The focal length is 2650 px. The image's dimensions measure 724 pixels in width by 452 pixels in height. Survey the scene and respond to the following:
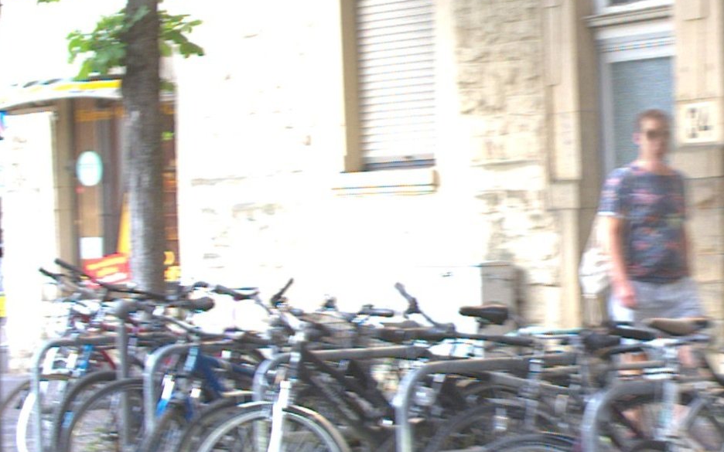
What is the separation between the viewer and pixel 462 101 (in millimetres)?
19462

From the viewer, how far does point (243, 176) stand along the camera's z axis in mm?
21720

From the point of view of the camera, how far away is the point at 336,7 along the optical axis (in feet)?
67.8

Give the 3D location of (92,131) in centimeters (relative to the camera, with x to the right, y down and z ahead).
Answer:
(-237, -83, 2350)

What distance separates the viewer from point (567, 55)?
1839cm

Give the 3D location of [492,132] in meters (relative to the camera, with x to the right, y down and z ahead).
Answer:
(0.94, -0.67, 19.11)

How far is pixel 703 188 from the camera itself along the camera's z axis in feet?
46.9

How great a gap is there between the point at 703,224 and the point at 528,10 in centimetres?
476

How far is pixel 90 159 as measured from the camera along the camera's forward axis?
77.1 feet

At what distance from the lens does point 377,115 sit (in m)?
20.5

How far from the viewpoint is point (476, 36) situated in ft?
63.0

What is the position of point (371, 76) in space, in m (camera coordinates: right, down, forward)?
(0.08, -1.15, 20.51)

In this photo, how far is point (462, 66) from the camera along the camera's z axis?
767 inches
